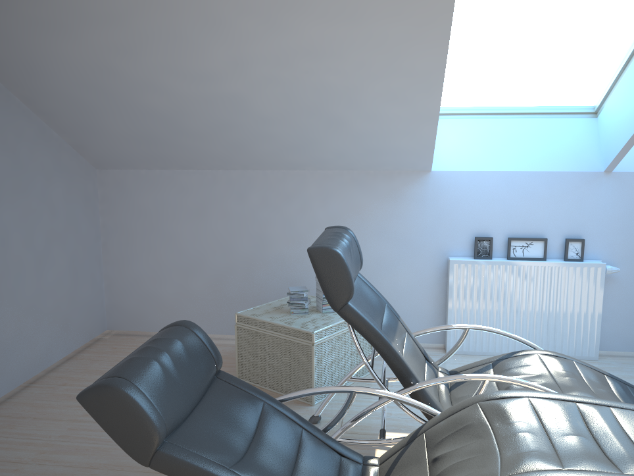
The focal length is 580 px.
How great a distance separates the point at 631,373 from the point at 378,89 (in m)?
2.89

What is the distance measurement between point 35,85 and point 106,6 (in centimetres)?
112

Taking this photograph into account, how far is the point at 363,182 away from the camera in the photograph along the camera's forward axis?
15.8 ft

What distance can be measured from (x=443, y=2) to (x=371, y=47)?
1.64 ft

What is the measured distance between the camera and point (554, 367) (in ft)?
10.4

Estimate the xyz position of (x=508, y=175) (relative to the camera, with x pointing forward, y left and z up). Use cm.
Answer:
(466, -153, 50)

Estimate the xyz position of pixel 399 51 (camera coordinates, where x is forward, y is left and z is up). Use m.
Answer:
(3.30, -0.47, 1.05)

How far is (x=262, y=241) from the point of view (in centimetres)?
502

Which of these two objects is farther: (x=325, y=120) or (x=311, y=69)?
(x=325, y=120)

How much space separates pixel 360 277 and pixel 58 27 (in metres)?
2.21

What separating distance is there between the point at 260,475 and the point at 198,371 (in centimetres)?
52

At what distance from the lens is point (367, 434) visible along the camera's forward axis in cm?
350

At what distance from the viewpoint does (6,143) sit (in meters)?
3.95

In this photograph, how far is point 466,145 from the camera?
4780 millimetres

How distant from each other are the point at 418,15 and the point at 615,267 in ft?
9.11

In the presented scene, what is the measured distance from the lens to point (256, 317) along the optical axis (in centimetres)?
416

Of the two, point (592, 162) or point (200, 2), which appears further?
point (592, 162)

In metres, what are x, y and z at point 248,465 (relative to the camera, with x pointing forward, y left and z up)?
(2.09, 0.25, -0.82)

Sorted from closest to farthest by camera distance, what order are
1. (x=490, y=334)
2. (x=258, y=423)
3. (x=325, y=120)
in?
(x=258, y=423), (x=325, y=120), (x=490, y=334)

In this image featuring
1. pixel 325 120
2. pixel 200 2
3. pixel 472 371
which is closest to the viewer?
pixel 200 2

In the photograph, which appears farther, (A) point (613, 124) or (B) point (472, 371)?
(A) point (613, 124)

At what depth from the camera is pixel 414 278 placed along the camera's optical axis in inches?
193

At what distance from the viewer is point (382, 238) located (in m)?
4.88
